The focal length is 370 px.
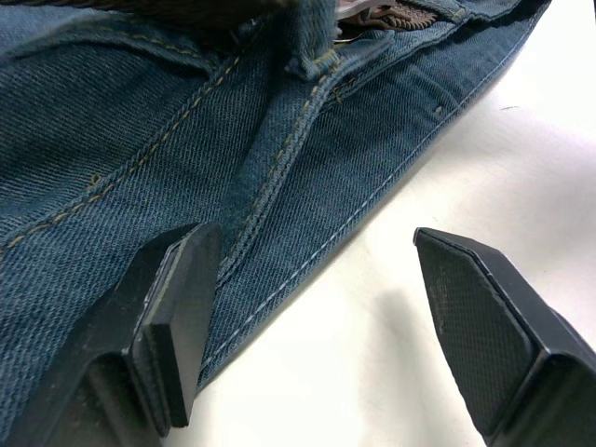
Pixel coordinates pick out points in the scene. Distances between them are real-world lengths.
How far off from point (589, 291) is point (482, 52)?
0.134 m

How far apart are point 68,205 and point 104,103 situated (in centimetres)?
3.2

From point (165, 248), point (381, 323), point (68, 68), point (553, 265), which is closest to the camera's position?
point (165, 248)

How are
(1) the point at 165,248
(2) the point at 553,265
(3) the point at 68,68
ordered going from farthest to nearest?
1. (2) the point at 553,265
2. (3) the point at 68,68
3. (1) the point at 165,248

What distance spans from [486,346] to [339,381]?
5.0 cm

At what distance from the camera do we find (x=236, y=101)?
10.9cm

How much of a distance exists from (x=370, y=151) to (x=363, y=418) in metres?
0.082

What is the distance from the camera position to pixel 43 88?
9.2 cm

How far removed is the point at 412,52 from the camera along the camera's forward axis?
0.538 feet

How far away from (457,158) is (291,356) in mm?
121

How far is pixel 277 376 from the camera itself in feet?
0.327

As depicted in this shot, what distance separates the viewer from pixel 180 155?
9.8cm

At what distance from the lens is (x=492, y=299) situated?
0.064 metres

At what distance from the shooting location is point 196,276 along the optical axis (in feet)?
0.233

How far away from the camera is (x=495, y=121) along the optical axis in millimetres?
194

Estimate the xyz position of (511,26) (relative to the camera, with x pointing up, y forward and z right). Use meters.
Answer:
(0.119, 0.220, 0.133)

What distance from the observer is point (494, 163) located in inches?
6.88

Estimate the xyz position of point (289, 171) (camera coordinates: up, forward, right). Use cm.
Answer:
(1.4, 10.5, -0.1)

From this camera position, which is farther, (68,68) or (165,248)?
(68,68)

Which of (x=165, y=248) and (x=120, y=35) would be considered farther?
(x=120, y=35)

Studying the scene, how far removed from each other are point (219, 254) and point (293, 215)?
0.114 ft

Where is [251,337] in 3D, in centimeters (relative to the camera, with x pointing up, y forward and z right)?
(-3.2, 10.3, -1.2)

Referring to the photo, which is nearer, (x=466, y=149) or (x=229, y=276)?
(x=229, y=276)
